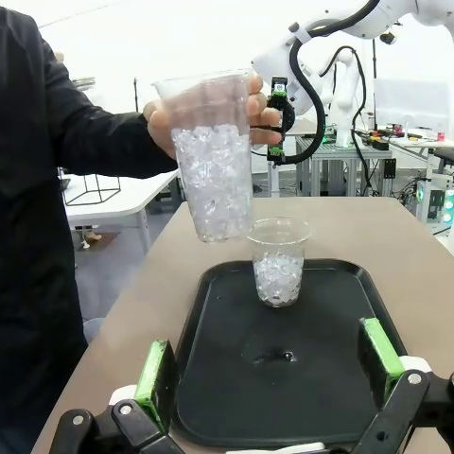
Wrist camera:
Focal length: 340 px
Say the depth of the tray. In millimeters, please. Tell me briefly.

About 346 mm from the camera.

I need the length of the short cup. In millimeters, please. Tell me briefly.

Best guess, 126 mm.

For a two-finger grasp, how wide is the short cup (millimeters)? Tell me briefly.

My estimate is 66 mm.

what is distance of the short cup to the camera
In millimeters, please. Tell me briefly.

433 mm.

